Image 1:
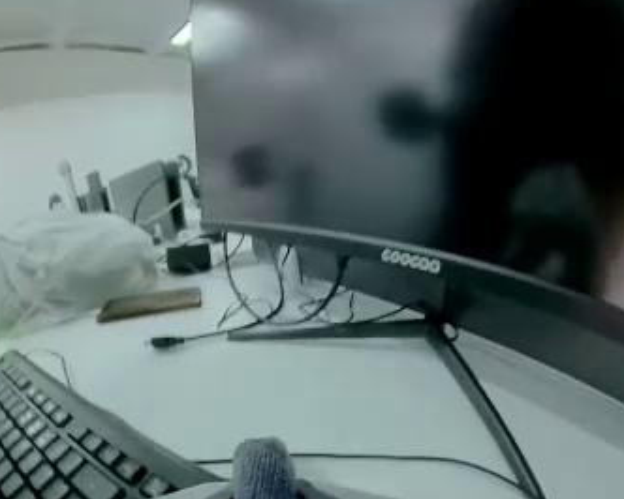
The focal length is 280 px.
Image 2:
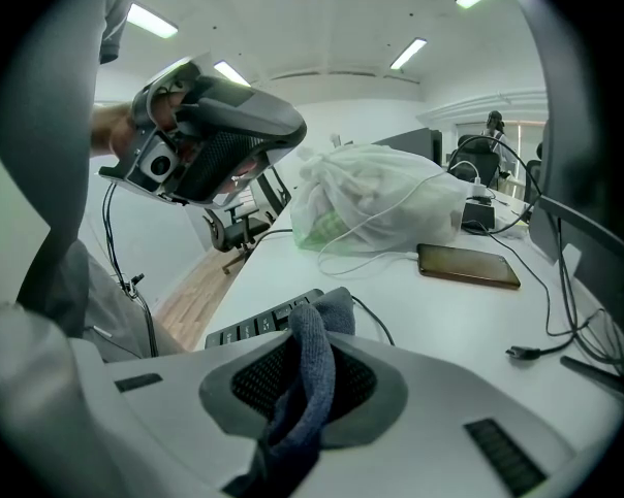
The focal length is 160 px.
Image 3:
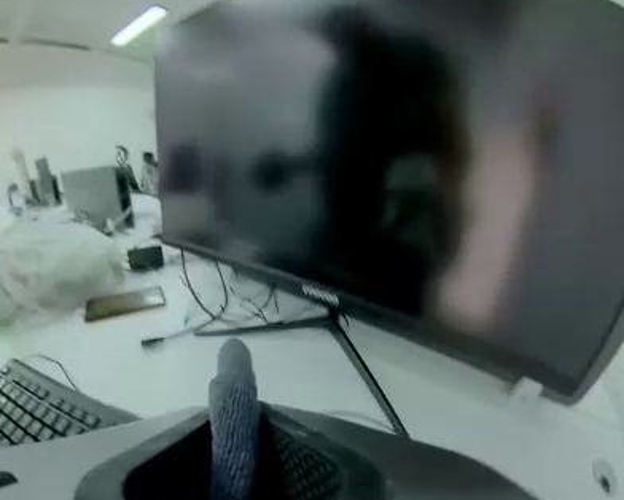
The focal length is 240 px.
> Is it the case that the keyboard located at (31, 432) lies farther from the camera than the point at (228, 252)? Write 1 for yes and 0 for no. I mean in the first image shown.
0
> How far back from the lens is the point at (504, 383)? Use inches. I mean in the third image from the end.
Approx. 8.4 inches
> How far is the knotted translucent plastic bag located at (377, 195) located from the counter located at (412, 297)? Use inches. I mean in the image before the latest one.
Approx. 5.6 inches
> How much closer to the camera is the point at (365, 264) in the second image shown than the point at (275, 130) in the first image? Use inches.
2.0 inches
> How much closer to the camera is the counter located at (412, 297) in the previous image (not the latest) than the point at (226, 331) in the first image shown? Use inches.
5.8 inches
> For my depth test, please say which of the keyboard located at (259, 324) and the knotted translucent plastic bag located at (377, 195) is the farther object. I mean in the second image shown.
The knotted translucent plastic bag
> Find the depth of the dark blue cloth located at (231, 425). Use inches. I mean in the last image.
Approx. 2.9 inches
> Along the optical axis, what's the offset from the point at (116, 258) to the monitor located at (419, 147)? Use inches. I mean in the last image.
Approx. -7.1 inches
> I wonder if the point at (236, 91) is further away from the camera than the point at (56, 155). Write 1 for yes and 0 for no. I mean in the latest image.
0
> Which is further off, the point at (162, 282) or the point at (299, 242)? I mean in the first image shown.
The point at (162, 282)
